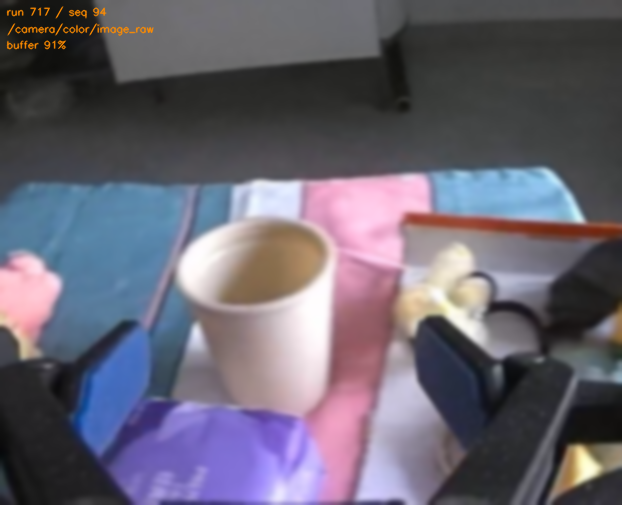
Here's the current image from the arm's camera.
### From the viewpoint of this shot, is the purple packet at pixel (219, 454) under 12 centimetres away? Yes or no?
No

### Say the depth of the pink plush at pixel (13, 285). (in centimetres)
In this image, the depth of the pink plush at pixel (13, 285) is roughly 43.4 centimetres.

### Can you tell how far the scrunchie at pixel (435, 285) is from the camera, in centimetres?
Seen from the camera, the scrunchie at pixel (435, 285) lies at a depth of 38.8 centimetres.

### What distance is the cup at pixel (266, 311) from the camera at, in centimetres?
The picture puts the cup at pixel (266, 311) at a depth of 30.7 centimetres.

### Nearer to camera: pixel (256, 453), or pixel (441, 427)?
Checking pixel (256, 453) against pixel (441, 427), the one with less depth is pixel (256, 453).

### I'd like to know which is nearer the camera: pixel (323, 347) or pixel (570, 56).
For pixel (323, 347) versus pixel (570, 56), closer to the camera is pixel (323, 347).

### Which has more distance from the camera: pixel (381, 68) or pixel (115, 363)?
Checking pixel (115, 363) against pixel (381, 68), the farther from the camera turns out to be pixel (381, 68).

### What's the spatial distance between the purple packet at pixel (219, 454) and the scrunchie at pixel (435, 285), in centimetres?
Measured point to point, the purple packet at pixel (219, 454) and the scrunchie at pixel (435, 285) are 17.6 centimetres apart.

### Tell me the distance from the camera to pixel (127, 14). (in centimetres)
The depth of pixel (127, 14) is 118.7 centimetres.

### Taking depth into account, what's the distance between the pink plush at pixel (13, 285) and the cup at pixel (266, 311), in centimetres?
The distance from the pink plush at pixel (13, 285) to the cup at pixel (266, 311) is 23.6 centimetres.

